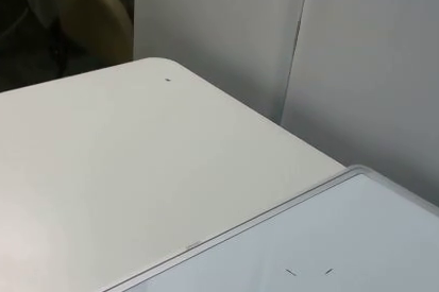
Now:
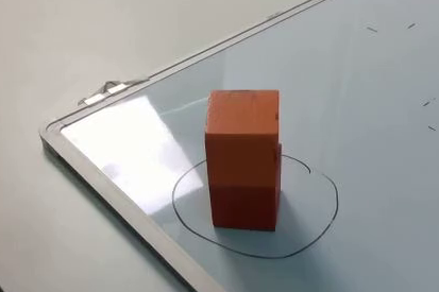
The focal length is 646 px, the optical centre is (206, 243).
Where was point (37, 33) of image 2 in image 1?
out of view
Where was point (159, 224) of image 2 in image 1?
out of view
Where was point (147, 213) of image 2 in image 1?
out of view
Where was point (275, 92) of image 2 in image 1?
out of view
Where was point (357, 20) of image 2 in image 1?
[276, 259]
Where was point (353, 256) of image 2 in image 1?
out of view
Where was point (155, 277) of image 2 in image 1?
out of view
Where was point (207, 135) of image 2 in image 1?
out of view
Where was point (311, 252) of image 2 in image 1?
out of view
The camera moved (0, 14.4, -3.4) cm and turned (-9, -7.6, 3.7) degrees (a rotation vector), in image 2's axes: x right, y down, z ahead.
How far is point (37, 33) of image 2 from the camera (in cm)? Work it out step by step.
Same point in image 1: out of view, so can't triangulate
Depth ≈ 72.9 cm
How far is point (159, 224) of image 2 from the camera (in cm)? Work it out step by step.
Same point in image 1: out of view, so can't triangulate
Depth ≈ 51.8 cm
